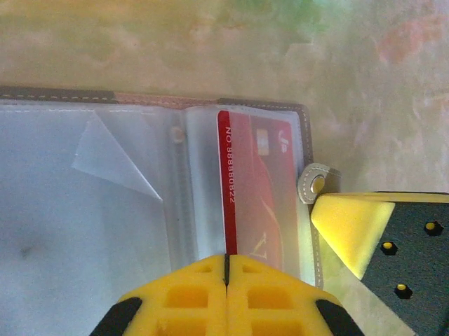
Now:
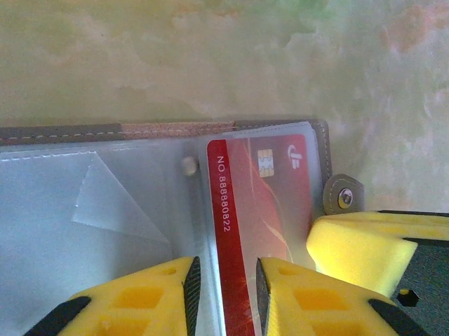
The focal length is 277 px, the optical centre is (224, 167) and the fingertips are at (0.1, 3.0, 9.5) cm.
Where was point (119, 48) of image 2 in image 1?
[147, 55]
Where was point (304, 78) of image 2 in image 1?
[301, 81]
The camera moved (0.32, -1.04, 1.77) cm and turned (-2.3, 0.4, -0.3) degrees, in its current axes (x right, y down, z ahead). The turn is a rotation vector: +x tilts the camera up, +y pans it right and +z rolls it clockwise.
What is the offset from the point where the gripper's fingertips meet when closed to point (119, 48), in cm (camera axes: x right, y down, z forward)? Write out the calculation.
Same point in image 1: (147, 55)
Lens distortion: small
With the camera's turn undone = (147, 55) rotated by (2.3, -0.4, 0.3) degrees = (144, 41)
Parallax in x = 144 - 119 = 25 px
Pixels from centre = 144 - 224 = -80 px
Depth = (focal length * move right - pixels from centre * move ahead) / parallax = (277 * 0.32 - (-80) * 1.77) / 25 = (88.64 - (-141.6)) / 25 = 230.24 / 25 = 9.2 cm
Right of the camera = (x - centre x) * depth / focal length = (119 - 224) * 9.2 / 277 = -3.5 cm
Down from the camera = (y - centre y) * depth / focal length = (48 - 167) * 9.2 / 277 = -4.0 cm
From the fingertips = (right, down, depth) - fingertips = (-3.5, -4.0, 9.2) - (0.1, 3.0, 9.5) = (-3.6, -7.0, -0.3) cm
Between the fingers? no
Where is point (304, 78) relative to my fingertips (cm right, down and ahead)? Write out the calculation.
Same point in image 1: (301, 81)
Lens distortion: small
With the camera's turn undone = (301, 81) rotated by (2.3, -0.4, 0.3) degrees = (300, 69)
Parallax in y = 69 - 78 = -9 px, too small to triangulate
Estimated depth ≈ 13.9 cm
Right of the camera = (x - centre x) * depth / focal length = (304 - 224) * 13.9 / 277 = 4.0 cm
Down from the camera = (y - centre y) * depth / focal length = (78 - 167) * 13.9 / 277 = -4.5 cm
From the fingertips = (right, down, depth) - fingertips = (4.0, -4.5, 13.9) - (0.1, 3.0, 9.5) = (3.9, -7.5, 4.4) cm
Between the fingers? no
